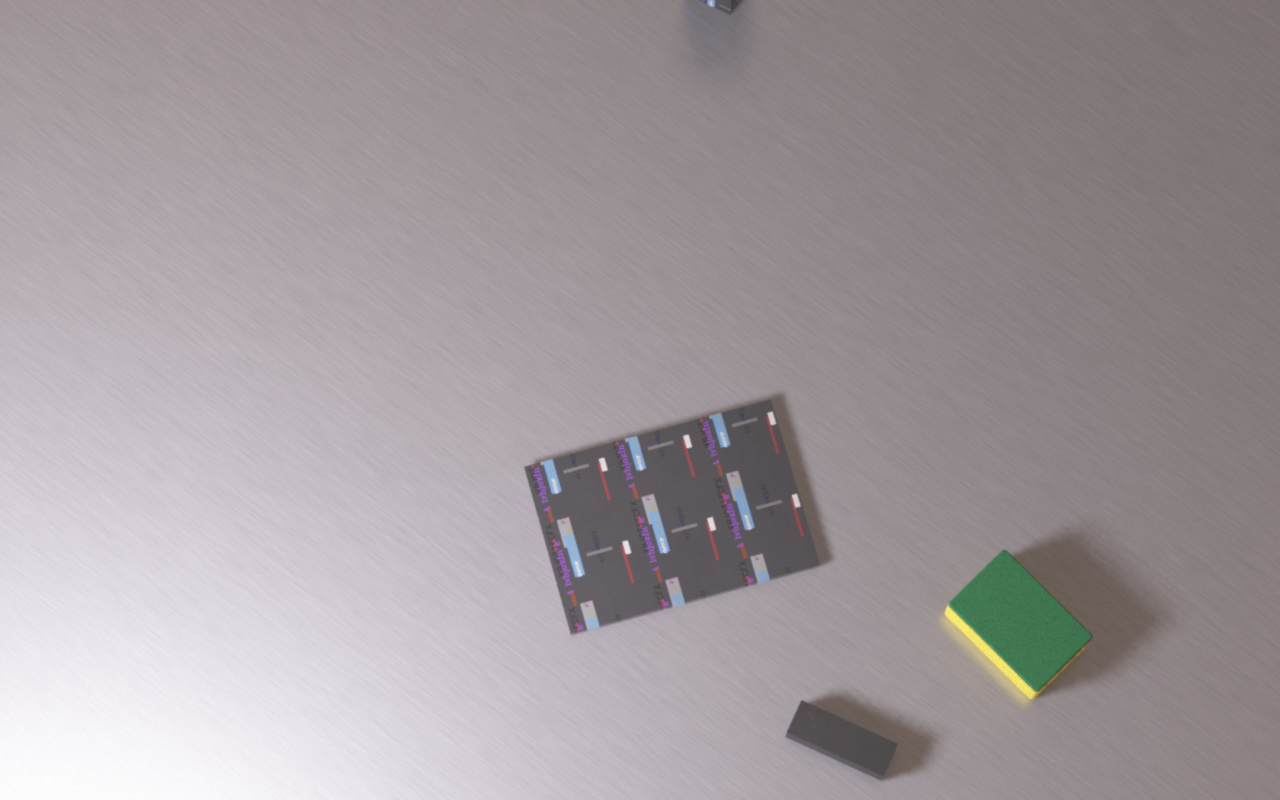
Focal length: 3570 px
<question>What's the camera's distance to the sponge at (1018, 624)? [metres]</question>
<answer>2.68 metres</answer>
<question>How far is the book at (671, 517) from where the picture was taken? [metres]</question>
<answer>2.73 metres</answer>
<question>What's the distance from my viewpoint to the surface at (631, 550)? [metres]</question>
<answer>2.72 metres</answer>
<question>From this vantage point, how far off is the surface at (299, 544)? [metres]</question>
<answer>2.74 metres</answer>
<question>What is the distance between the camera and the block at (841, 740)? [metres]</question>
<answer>2.67 metres</answer>
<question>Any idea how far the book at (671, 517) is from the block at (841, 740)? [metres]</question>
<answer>0.22 metres</answer>
